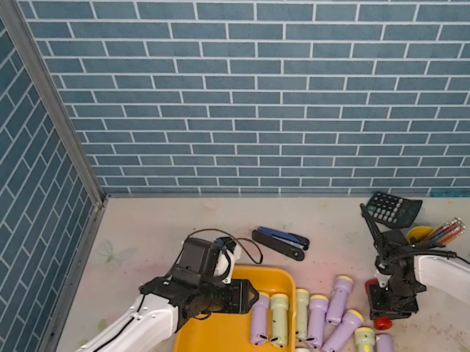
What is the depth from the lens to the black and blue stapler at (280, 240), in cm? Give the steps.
Edges: (255, 228), (305, 252)
True span ≈ 15.4 cm
Apparent span = sqrt((305 - 255)^2 + (252 - 228)^2) = 55 px
Focal length ≈ 410 px
Depth = focal length * true span / apparent span = 410 * 15.4 / 55 = 114.8 cm
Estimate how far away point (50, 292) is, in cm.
103.3
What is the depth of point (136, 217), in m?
1.199
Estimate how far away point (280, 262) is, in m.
1.089
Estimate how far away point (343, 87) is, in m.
1.013
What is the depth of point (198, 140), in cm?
112.8
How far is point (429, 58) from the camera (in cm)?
95.6
